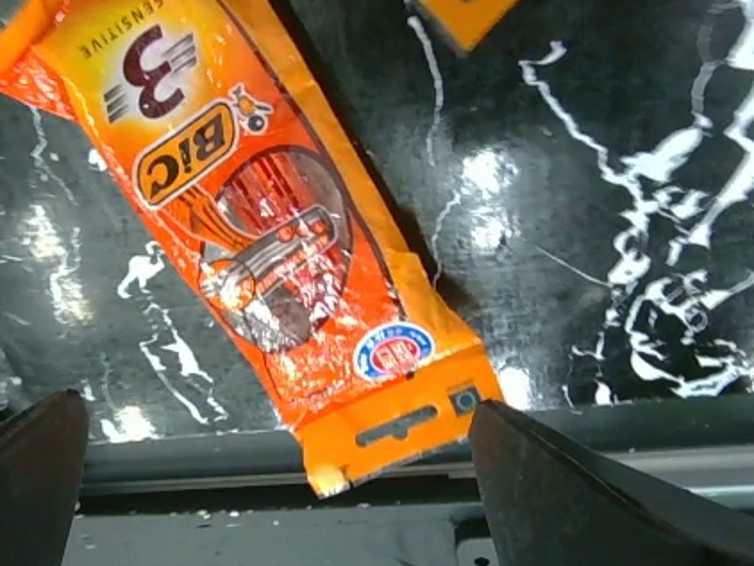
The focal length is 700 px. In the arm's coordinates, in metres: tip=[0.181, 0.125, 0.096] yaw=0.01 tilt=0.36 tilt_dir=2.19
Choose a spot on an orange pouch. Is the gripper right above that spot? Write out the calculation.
Orange pouch: pixel (150, 40)
Where the gripper would land: (319, 270)
Offset right in the picture ≈ -0.042 m
Offset up in the picture ≈ 0.062 m
Picture right, in the arm's axes = (cos(yaw), sin(yaw)) = (cos(0.01), sin(0.01)) = (1.000, 0.010)
Picture up, in the arm's axes = (-sin(yaw), cos(yaw)) = (-0.010, 1.000)
Move = offset right × picture right + offset up × picture up = -0.042 × (1.000, 0.010) + 0.062 × (-0.010, 1.000) = (-0.043, 0.062) m
Target = tip + move = (0.181, 0.125) + (-0.043, 0.062) = (0.138, 0.187) m
Distance to move = √((-0.043)² + 0.062²) = 0.075 m
Lined up (within 0.02 m)? 0.075 ≥ 0.02, so no
